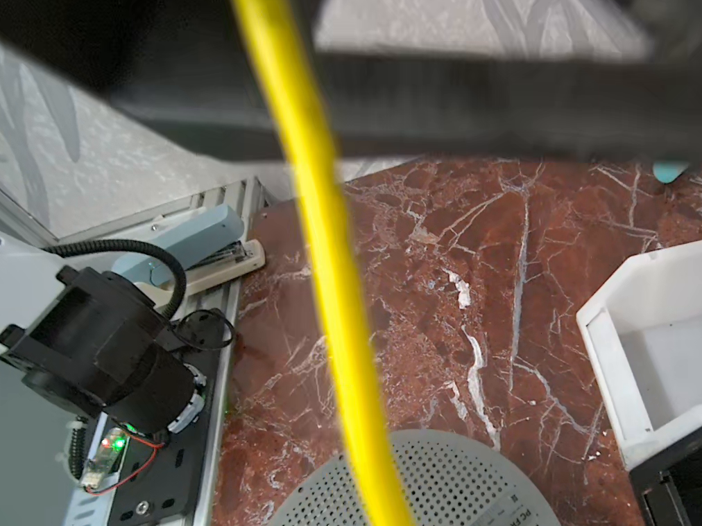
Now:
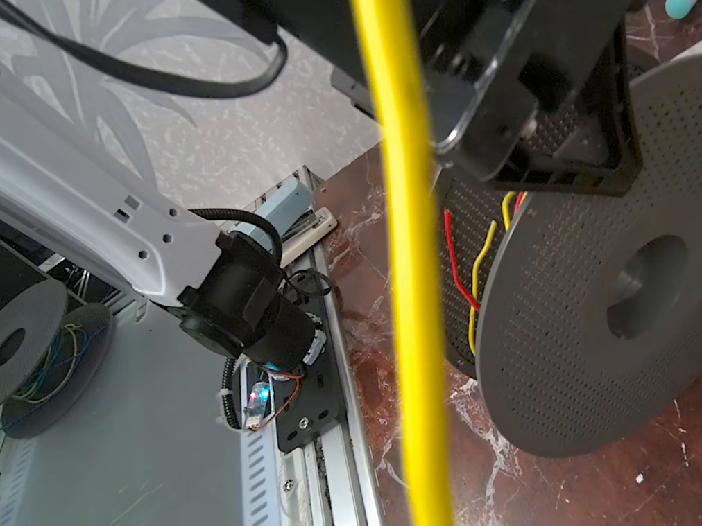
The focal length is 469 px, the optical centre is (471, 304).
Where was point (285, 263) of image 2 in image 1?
[189, 293]
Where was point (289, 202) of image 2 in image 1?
[211, 233]
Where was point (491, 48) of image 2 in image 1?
moved
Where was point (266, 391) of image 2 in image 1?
[121, 443]
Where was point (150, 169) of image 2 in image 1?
[75, 134]
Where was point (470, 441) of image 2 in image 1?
out of view
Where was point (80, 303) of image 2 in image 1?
out of view
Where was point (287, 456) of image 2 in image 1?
out of view
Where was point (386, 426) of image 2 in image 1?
out of view
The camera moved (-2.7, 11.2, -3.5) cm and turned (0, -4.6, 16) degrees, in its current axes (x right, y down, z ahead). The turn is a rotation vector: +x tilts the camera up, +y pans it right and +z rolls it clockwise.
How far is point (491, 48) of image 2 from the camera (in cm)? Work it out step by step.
Match in image 1: it moved, so can't triangulate
Depth by eye ~ 9.3 cm
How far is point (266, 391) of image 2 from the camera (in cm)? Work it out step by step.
Match in image 1: (121, 443)
Lens distortion: small, but non-square pixels can throw off triangulation
Depth by eye ~ 48.1 cm
